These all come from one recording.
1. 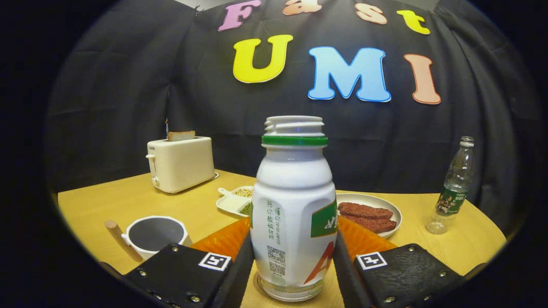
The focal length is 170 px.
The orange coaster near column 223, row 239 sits 10.1 centimetres from the camera.
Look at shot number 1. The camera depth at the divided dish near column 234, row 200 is 40.4 centimetres.
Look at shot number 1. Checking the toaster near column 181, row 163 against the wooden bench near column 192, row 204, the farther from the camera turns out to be the toaster.
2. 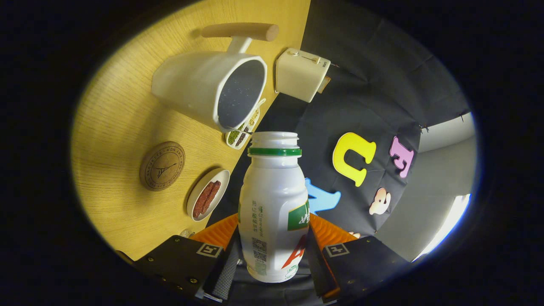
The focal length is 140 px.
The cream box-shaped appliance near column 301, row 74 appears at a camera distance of 35.5 centimetres.
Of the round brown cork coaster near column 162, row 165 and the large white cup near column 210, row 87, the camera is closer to the large white cup.
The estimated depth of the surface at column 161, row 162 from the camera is 16.2 centimetres.
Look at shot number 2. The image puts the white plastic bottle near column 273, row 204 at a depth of 8.4 centimetres.
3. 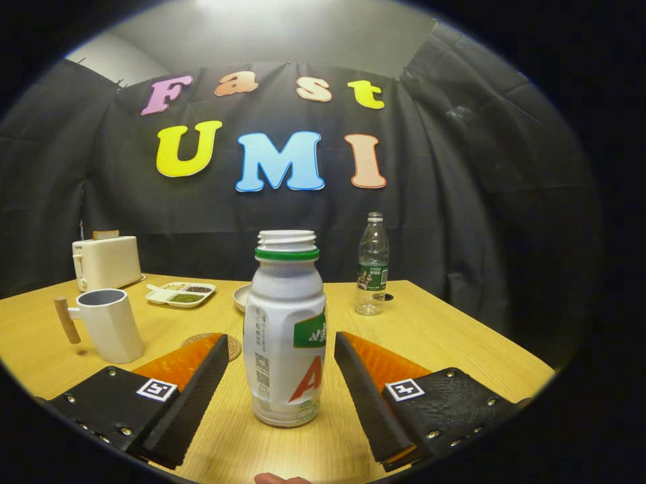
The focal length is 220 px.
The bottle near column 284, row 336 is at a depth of 11.0 centimetres.
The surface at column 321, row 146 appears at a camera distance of 82.4 centimetres.
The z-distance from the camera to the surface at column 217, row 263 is 76.3 centimetres.
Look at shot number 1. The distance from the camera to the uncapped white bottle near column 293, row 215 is 8.4 centimetres.
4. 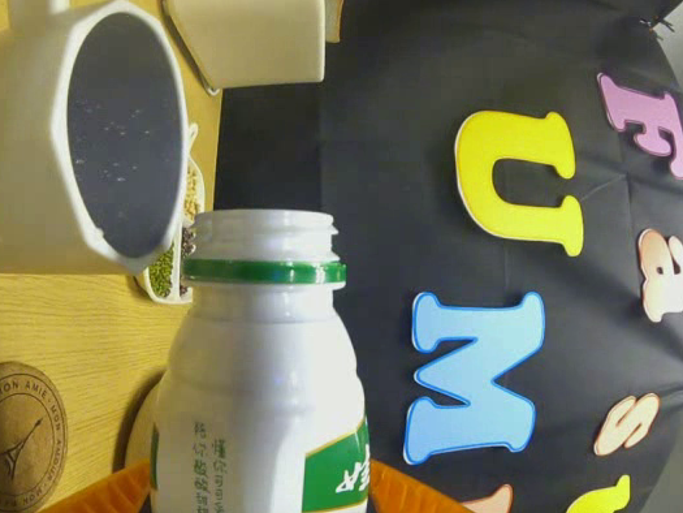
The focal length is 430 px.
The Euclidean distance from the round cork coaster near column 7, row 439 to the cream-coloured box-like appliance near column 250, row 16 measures 44.5 centimetres.
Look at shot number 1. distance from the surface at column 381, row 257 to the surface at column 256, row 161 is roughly 72.8 centimetres
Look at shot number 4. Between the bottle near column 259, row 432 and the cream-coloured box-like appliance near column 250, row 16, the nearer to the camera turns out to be the bottle.
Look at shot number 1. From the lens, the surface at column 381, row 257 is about 6.0 centimetres away.
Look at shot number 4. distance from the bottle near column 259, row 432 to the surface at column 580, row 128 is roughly 103.0 centimetres
